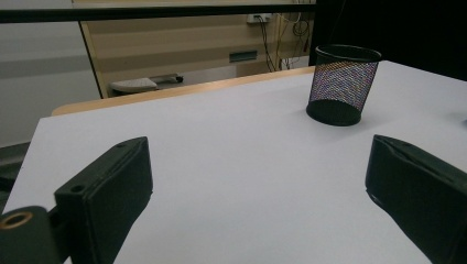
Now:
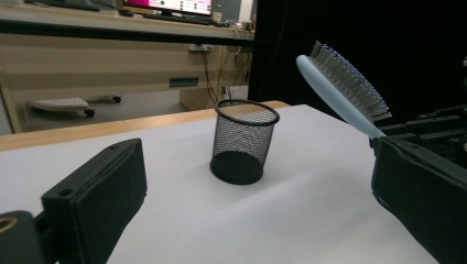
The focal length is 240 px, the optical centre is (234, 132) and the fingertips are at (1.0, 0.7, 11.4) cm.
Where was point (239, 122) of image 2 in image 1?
[342, 60]
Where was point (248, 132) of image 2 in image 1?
[345, 78]
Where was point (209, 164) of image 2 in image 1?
[306, 110]
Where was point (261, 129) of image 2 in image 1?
[367, 66]
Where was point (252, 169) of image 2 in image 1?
[352, 113]
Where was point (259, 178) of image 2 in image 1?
[358, 121]
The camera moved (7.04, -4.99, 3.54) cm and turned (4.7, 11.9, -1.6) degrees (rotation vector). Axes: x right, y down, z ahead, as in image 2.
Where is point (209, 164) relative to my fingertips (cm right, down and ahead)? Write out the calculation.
Match in image 1: (306, 110)
Lens distortion: small
Corrected for the turn = (306, 110) rotated by (-4.7, -11.9, 1.6) degrees = (254, 132)
Parallax in x = 254 - 209 = 45 px
Pixels from centre = 254 - 234 = 20 px
Depth = (focal length * move right - pixels from centre * move ahead) / parallax = (240 * 7.04 - 20 * 3.54) / 45 = (1689.6 - 70.8) / 45 = 1618.8 / 45 = 36.0 cm
Right of the camera: about -3.6 cm
Down from the camera: about 4.8 cm
Offset = (right, down, depth) - fingertips = (-3.6, 4.8, 36.0) - (1.0, 0.7, 11.4) = (-4.6, 4.1, 24.6) cm
Between the fingers? no
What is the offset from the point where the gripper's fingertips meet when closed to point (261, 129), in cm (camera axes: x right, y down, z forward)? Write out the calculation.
Match in image 1: (367, 66)
Lens distortion: small
Corrected for the turn = (367, 66) rotated by (-4.7, -11.9, 1.6) degrees = (307, 94)
Parallax in x = 307 - 261 = 46 px
Pixels from centre = 307 - 234 = 73 px
Depth = (focal length * move right - pixels from centre * move ahead) / parallax = (240 * 7.04 - 73 * 3.54) / 46 = (1689.6 - 258.42) / 46 = 1431.18 / 46 = 31.1 cm
Right of the camera = (x - centre x) * depth / focal length = (261 - 234) * 31.1 / 240 = 3.5 cm
Down from the camera = (y - centre y) * depth / focal length = (129 - 132) * 31.1 / 240 = -0.4 cm
Offset = (right, down, depth) - fingertips = (3.5, -0.4, 31.1) - (1.0, 0.7, 11.4) = (2.5, -1.1, 19.7) cm
Between the fingers? no
